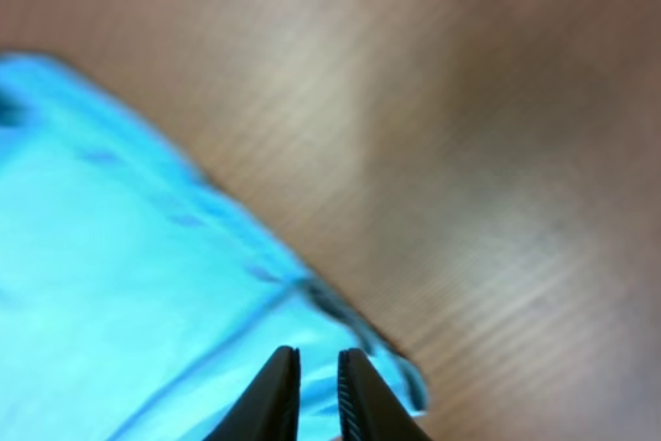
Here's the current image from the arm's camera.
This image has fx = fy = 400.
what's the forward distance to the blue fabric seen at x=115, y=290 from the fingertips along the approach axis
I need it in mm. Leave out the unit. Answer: 147
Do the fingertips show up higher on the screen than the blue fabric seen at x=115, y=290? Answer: no
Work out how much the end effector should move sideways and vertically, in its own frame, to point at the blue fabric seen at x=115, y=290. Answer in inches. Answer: left by 5.2 / down by 3.1
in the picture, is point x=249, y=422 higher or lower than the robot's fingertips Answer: lower
